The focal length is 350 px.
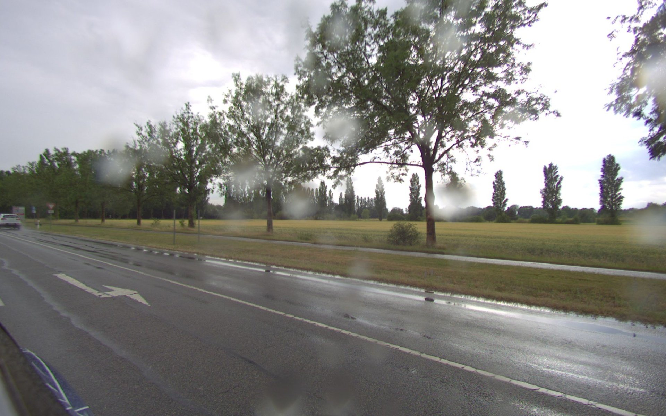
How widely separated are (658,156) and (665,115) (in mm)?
1484

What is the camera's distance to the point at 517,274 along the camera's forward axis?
9704 mm

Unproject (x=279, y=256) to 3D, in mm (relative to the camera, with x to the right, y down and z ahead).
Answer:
(-2008, 1984, 14371)

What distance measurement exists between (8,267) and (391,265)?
1129 centimetres

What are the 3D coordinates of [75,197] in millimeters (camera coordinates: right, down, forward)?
(-36848, -1376, 50492)

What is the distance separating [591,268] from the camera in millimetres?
11580

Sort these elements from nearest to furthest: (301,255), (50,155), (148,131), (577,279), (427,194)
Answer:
(577,279)
(301,255)
(427,194)
(148,131)
(50,155)

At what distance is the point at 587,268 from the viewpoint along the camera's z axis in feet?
38.0

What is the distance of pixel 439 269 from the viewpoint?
10471mm

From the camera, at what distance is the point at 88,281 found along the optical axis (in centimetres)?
757

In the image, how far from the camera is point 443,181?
67.6 ft

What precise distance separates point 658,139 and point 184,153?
123 ft

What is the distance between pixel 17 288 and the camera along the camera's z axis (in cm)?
701

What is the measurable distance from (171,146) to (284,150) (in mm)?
13840

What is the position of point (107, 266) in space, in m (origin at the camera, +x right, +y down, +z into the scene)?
(-6.48, 1.69, 10.17)

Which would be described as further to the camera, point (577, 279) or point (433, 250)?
point (433, 250)

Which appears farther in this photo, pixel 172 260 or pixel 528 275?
pixel 172 260

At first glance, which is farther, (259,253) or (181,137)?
(181,137)

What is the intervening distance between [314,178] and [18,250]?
44.9 feet

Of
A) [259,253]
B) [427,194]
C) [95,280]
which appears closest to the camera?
[95,280]

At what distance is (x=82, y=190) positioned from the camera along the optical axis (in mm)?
53869

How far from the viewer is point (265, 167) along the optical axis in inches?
1064

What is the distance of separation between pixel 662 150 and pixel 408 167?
12.6 metres
